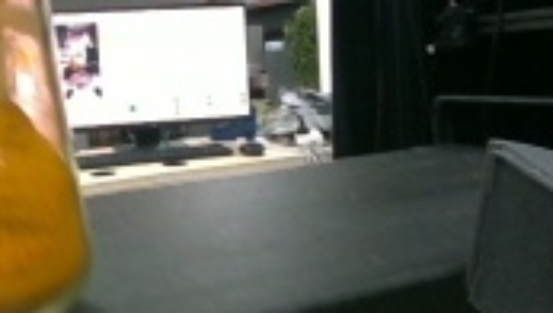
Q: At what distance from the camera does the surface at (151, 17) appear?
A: 1854 mm
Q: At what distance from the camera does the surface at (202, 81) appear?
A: 1955 mm
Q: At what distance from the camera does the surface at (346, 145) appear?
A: 1344 mm
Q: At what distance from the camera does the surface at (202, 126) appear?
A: 1967 mm
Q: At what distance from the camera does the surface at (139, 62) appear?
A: 1850 mm
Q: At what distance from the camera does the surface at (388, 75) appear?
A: 1297 mm
